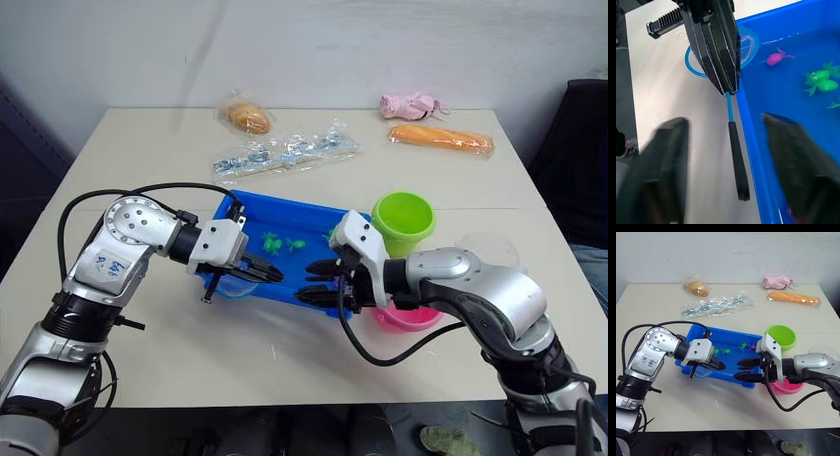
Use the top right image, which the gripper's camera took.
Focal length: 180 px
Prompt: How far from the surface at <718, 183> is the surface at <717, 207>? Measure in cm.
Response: 2.7 cm

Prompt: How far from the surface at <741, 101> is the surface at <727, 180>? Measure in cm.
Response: 11.1 cm

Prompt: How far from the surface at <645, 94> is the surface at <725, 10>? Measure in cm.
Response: 28.5 cm

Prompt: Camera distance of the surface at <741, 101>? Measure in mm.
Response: 184 mm

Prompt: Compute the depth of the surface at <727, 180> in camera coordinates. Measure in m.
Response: 0.234 m

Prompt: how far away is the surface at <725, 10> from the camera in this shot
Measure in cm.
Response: 11.9 cm

